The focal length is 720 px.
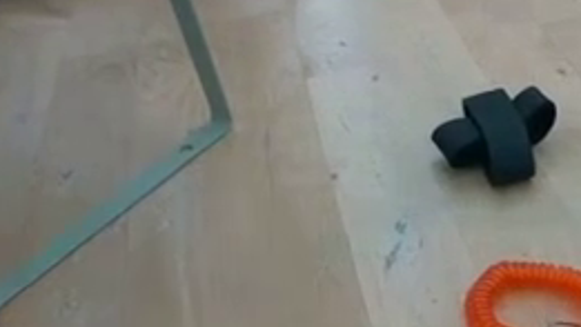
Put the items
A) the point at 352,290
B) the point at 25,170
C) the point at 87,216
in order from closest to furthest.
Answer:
the point at 352,290 → the point at 87,216 → the point at 25,170

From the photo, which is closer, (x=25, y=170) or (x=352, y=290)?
(x=352, y=290)

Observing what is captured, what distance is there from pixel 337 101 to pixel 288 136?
1.44 inches

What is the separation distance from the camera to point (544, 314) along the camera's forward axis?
250 millimetres

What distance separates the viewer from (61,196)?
37.5 centimetres

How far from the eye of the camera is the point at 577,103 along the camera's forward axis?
1.140ft

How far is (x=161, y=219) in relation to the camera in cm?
34.5

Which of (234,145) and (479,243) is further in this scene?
(234,145)

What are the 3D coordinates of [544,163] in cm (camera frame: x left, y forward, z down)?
(-11.6, 31.8, -0.1)

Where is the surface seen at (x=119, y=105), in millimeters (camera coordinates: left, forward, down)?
(90, 434, -30)

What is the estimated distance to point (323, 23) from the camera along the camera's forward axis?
0.467 m

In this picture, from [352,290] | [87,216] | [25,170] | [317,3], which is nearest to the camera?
[352,290]

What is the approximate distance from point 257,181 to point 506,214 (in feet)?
0.395

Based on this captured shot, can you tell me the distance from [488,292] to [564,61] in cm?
17.7

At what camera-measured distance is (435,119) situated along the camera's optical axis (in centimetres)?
36.2

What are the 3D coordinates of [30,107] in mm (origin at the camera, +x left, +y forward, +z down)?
(140, 450, -29)

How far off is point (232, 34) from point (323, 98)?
0.106 metres

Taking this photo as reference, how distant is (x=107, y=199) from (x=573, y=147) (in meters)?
0.221

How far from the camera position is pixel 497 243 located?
0.284 metres

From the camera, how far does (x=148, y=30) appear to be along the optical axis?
0.502 m

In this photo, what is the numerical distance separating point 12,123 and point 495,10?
0.929 feet

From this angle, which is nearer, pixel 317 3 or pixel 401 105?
pixel 401 105

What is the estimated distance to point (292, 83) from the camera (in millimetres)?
416
